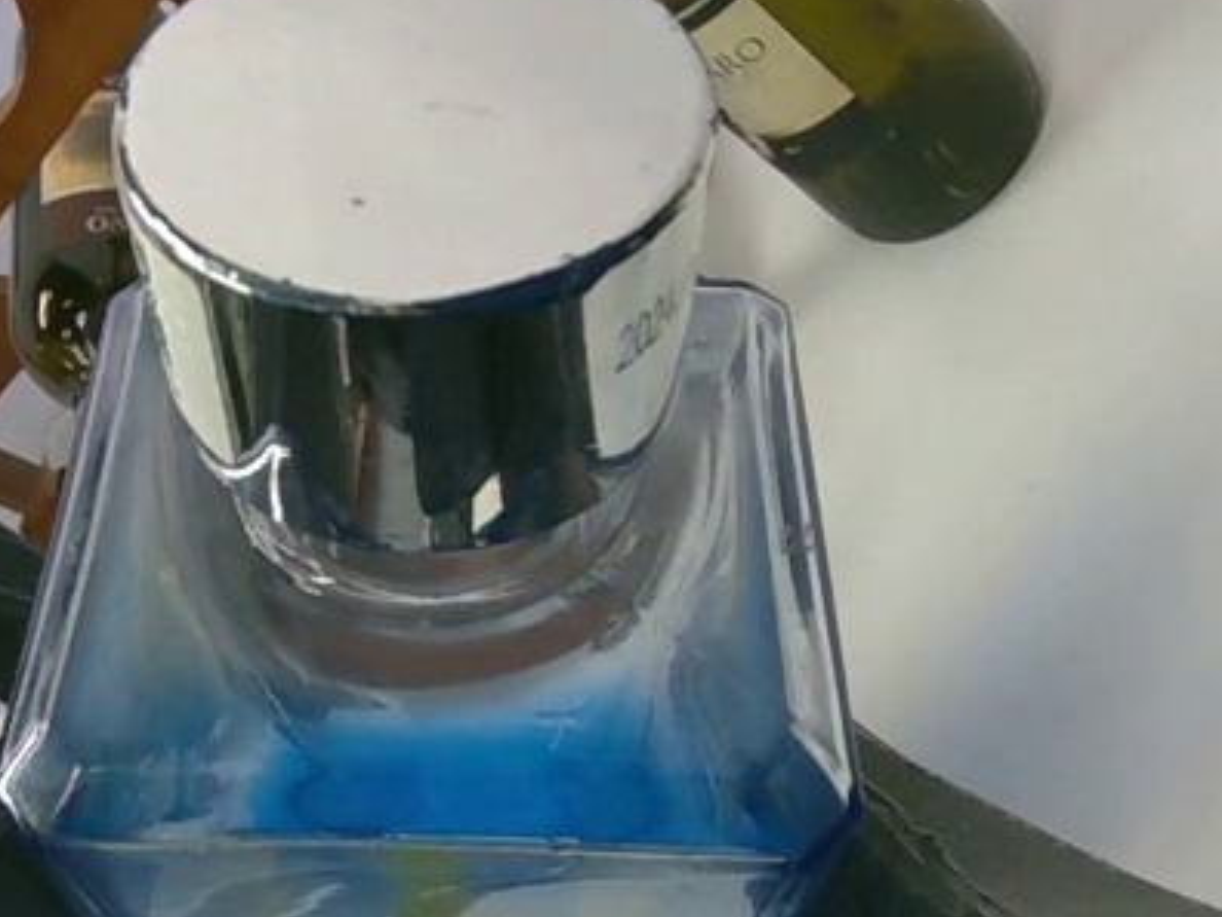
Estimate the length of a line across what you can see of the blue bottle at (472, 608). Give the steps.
Real span ≈ 5.9 cm
Edges: (57, 533), (837, 674)
Span in the image = √((837 − 57)² + (674 − 533)²) = 793 px
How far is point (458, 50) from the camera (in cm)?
8.1
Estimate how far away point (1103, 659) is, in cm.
32.2
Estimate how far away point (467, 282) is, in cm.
7.0
